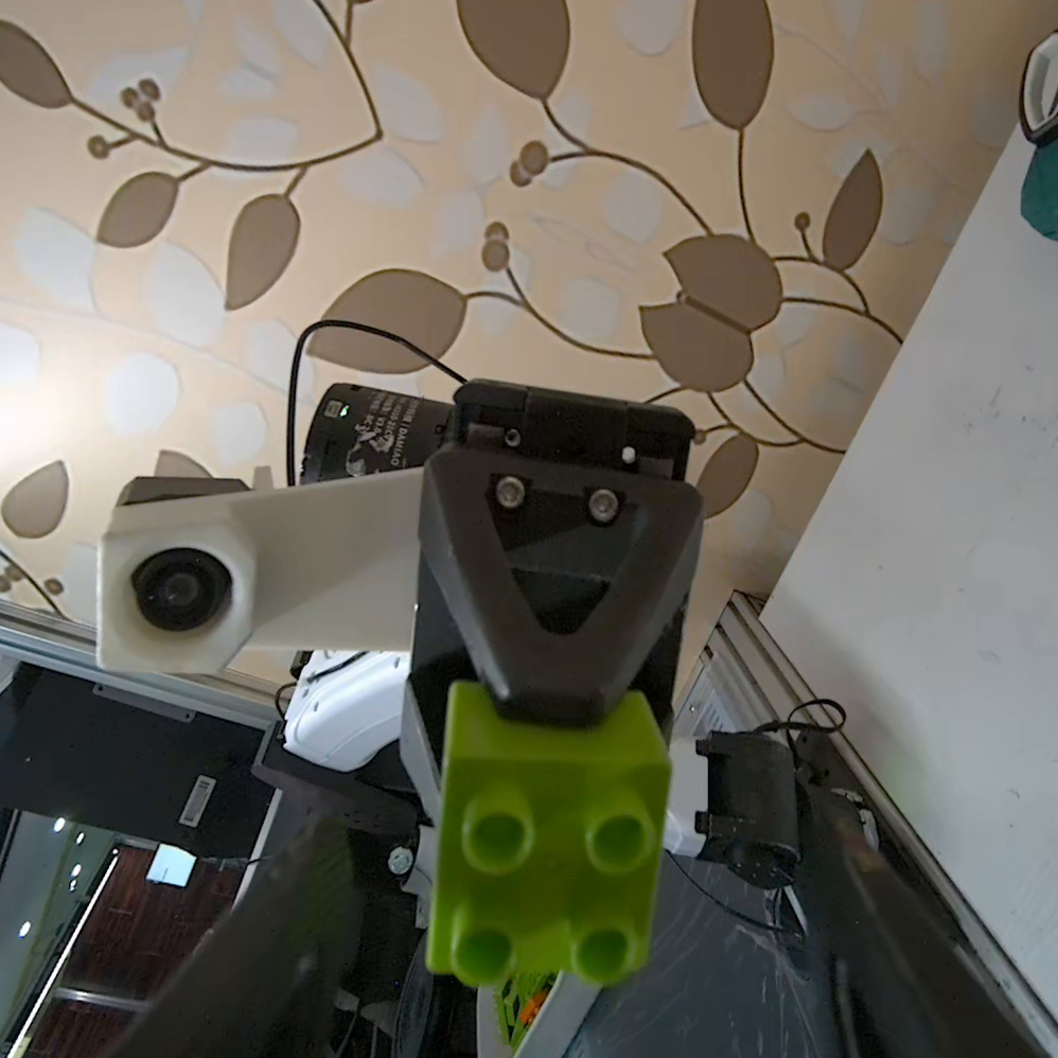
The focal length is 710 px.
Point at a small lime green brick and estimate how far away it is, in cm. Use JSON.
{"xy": [549, 794], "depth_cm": 10.6}
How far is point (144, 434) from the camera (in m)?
0.721
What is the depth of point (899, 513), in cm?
64.1
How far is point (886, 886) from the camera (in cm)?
7.6
